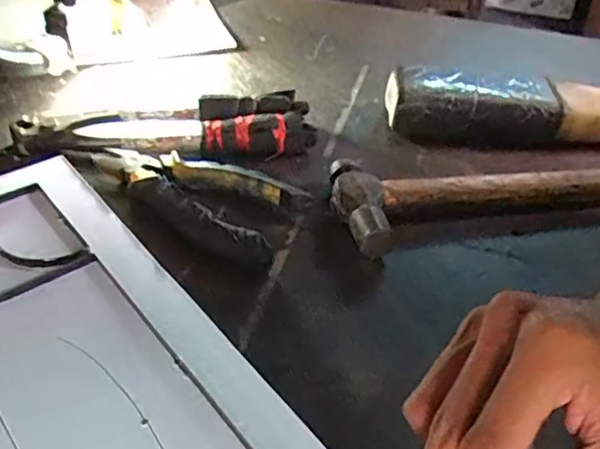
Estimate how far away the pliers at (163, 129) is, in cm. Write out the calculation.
Edges: (13, 144), (310, 124)
Actual span across the line of sight ≈ 21.8 cm
Span in pixels = sqrt((310 - 13)^2 + (144 - 124)^2) = 298 px
Focal length ≈ 600 px
Depth = focal length * actual span / span in pixels = 600 * 21.8 / 298 = 43.9 cm
